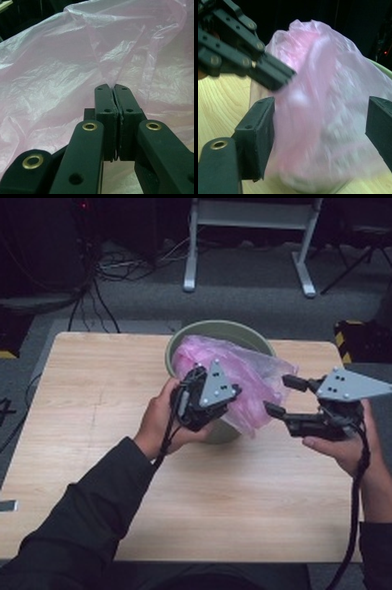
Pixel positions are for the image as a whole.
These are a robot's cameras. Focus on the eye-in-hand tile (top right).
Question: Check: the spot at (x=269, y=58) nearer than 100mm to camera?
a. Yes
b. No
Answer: b.

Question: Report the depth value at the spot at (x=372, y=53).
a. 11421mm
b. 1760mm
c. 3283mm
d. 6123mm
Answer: b.

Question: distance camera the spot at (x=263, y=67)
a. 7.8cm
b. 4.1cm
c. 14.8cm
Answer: c.

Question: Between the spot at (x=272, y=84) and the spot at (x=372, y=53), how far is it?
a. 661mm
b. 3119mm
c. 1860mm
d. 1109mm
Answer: c.

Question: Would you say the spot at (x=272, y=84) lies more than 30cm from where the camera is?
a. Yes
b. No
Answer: b.

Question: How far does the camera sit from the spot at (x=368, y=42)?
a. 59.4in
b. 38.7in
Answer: a.

